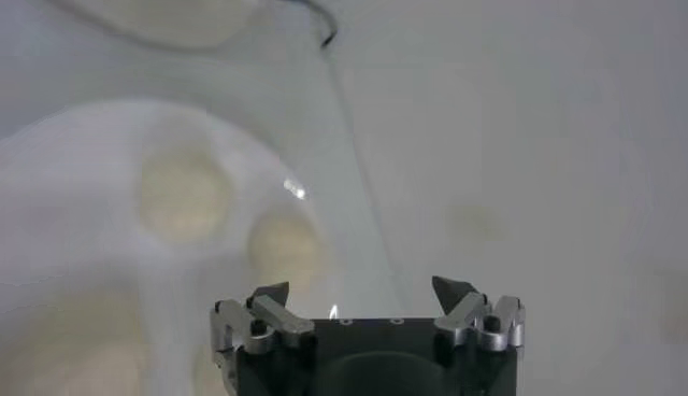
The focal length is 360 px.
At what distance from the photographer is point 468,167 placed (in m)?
0.467

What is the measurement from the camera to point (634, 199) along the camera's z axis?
35.7 cm

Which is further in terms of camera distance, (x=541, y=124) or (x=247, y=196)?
(x=541, y=124)

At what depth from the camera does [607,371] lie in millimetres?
372

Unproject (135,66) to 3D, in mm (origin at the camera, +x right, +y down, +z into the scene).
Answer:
(-199, -130, 331)

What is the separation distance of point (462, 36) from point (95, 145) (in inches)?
17.45

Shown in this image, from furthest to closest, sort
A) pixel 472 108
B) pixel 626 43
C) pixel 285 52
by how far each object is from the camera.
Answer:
pixel 285 52, pixel 472 108, pixel 626 43

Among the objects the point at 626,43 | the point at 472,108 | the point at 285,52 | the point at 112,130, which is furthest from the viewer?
the point at 285,52

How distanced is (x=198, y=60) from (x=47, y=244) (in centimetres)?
24.5

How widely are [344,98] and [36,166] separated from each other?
0.434 meters

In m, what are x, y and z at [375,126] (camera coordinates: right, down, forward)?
(0.046, -0.122, 0.555)

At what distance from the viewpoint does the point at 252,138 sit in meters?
0.410

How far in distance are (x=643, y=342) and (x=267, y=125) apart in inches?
18.48

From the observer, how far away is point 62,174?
24.9 cm

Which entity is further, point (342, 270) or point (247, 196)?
point (342, 270)

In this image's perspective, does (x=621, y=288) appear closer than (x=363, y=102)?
Yes

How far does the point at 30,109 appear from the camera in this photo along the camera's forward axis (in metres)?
0.257

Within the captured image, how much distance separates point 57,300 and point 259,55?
0.365 metres

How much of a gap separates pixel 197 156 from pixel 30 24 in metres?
0.156

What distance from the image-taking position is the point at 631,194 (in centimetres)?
35.9

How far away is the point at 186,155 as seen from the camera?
32.6 centimetres

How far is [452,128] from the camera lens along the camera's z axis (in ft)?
1.579

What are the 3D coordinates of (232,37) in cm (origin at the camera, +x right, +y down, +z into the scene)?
(-14.4, -21.1, 44.5)
